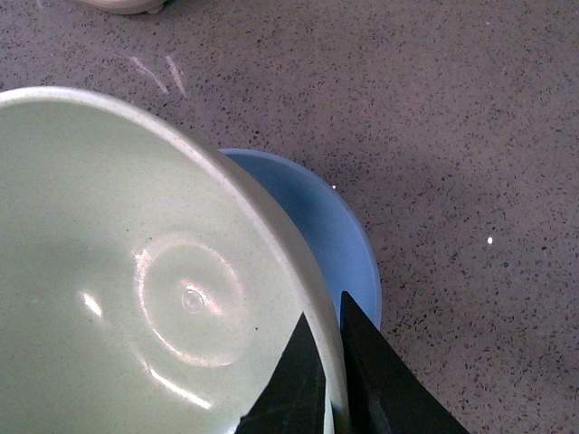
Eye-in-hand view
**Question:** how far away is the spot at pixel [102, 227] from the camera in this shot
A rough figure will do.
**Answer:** 5 inches

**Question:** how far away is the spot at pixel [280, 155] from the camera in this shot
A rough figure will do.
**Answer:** 9 inches

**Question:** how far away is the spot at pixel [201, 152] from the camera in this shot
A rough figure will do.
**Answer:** 3 inches

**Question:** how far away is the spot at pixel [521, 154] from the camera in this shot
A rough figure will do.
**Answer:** 9 inches

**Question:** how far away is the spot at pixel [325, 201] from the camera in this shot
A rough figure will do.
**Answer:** 6 inches

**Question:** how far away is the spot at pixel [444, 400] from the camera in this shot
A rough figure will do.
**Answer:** 8 inches

